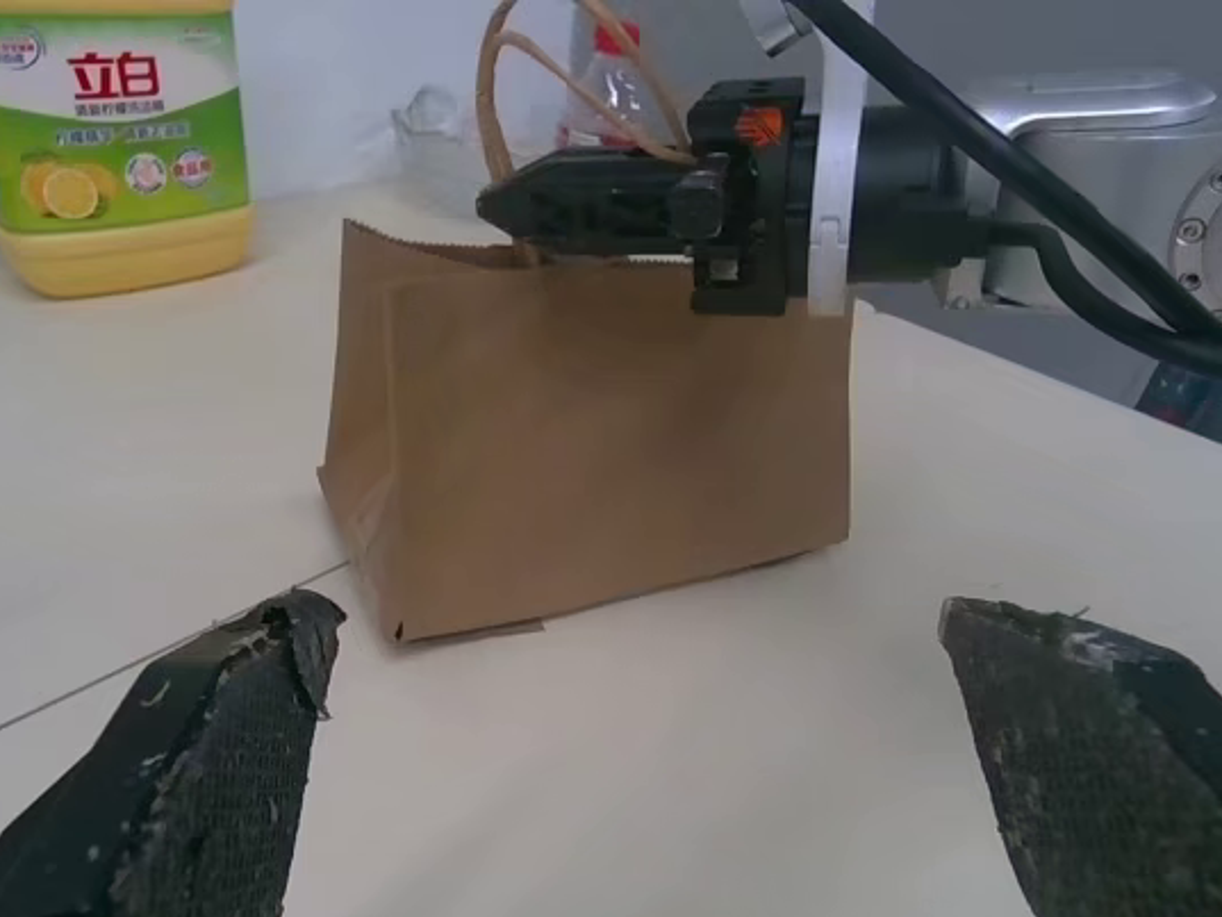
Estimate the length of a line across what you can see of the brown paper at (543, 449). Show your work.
Physical size ≈ 20.2 cm
Endpoints: (331, 427), (847, 481)
Size in the image = √((847 - 331)² + (481 - 427)²) = 519 px
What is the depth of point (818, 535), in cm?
37.2
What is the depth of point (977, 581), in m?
0.384
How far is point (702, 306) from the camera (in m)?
0.248
